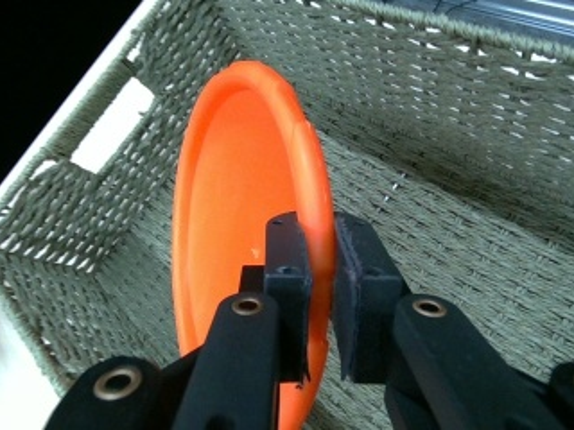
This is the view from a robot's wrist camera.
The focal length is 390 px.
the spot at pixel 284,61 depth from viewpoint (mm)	318
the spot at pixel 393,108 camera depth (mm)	273
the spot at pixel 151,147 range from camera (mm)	330
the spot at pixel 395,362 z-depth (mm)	71
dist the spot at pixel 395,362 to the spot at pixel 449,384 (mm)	20
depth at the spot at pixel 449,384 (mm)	52
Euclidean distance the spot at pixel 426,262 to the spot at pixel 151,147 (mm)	237
